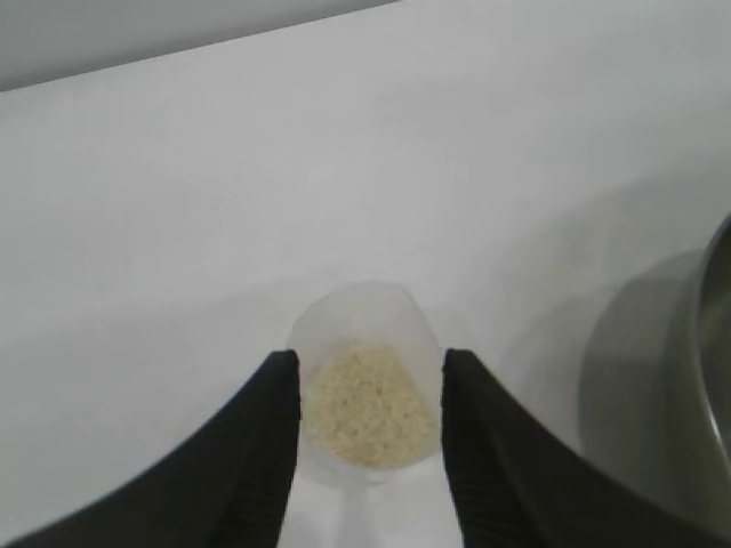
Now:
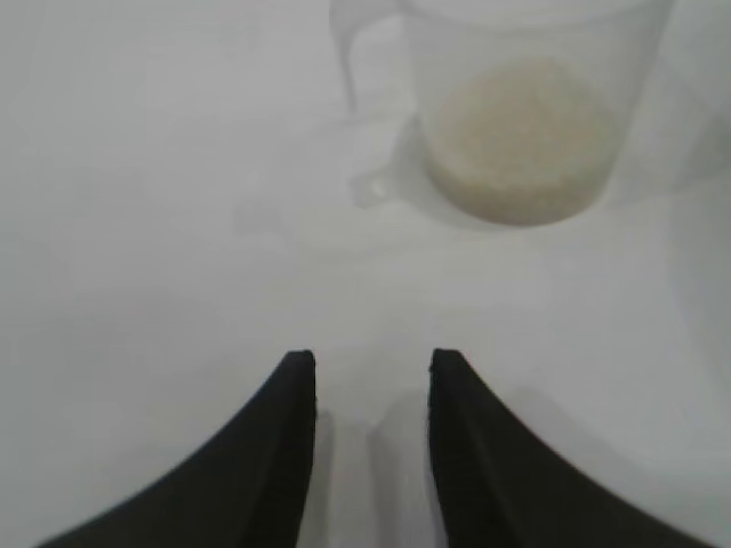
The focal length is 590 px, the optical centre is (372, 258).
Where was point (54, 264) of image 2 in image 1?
out of view
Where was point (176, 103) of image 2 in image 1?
[51, 402]
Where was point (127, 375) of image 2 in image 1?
out of view
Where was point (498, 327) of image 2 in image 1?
out of view
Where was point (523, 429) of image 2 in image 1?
on the gripper
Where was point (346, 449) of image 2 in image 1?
out of view
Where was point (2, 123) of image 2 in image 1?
out of view
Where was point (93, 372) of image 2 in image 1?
out of view
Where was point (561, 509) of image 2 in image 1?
on the gripper
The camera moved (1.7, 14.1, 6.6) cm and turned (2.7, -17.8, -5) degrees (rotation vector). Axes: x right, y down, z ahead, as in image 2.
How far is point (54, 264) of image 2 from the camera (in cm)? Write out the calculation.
Same point in image 1: out of view, so can't triangulate
Estimated depth ≈ 20.9 cm
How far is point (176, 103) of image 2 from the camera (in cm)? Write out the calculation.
Same point in image 1: (51, 402)
Lens distortion: small
Without the rotation = (51, 402) rotated by (-2.7, 17.8, 5) degrees = (247, 396)
Shift in y = 396 - 103 = 293 px
Pixels from centre = 396 - 258 = 138 px
Depth = (focal length × move down - pixels from centre × move ahead) / shift = (590 × 14.1 - 138 × 6.6) / 293 = (8319 - 910.8) / 293 = 7408.2 / 293 = 25.3 cm
